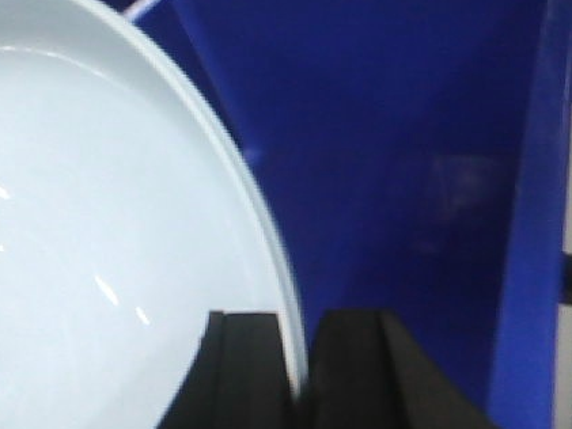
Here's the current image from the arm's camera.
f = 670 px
(1) I want to know how far the plate located at [27, 281] is from the camera. Use a full sentence.
Solution: In this image, the depth of the plate located at [27, 281] is roughly 6.8 in.
(2) I want to know how far pixel [550, 224] is from the camera. Use a full sentence.
Solution: In this image, the depth of pixel [550, 224] is roughly 10.3 in.
(3) I want to know how far pixel [36, 306] is from the camera. Use a full sentence.
Solution: In this image, the depth of pixel [36, 306] is roughly 6.8 in.
(4) I want to know how far pixel [516, 35] is from the camera. Use a full sentence.
Solution: In this image, the depth of pixel [516, 35] is roughly 19.8 in.
(5) I want to know how far pixel [131, 346] is from the camera. Use a full sentence.
Solution: In this image, the depth of pixel [131, 346] is roughly 6.4 in.
(6) I want to know how far pixel [298, 48] is from the camera. Use a full sentence.
Solution: In this image, the depth of pixel [298, 48] is roughly 22.5 in.
(7) the depth at pixel [112, 402]? Use a full sentence.
Solution: The distance between the lens and pixel [112, 402] is 6.4 in.
(8) how far away is the plate located at [27, 281] from pixel [550, 224]
Use a full sentence.
Solution: The real-world distance between pixel [550, 224] and the plate located at [27, 281] is approximately 7.5 in.
